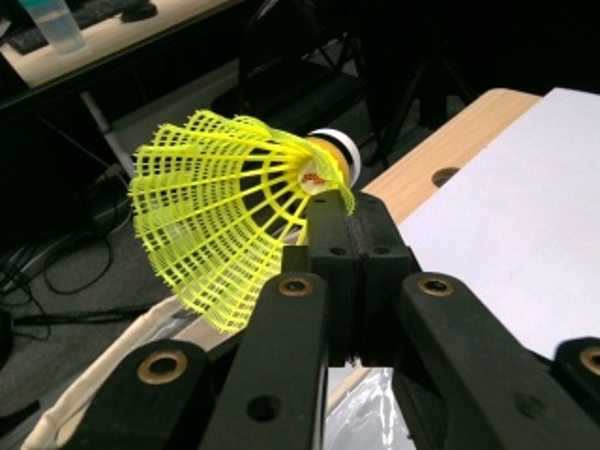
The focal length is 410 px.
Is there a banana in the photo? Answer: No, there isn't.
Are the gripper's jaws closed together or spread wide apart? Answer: Closed together.
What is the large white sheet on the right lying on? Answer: The white sheet is lying on a light wooden tabletop.
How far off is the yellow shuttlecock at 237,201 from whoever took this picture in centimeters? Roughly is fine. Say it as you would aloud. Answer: Sixteen centimetres
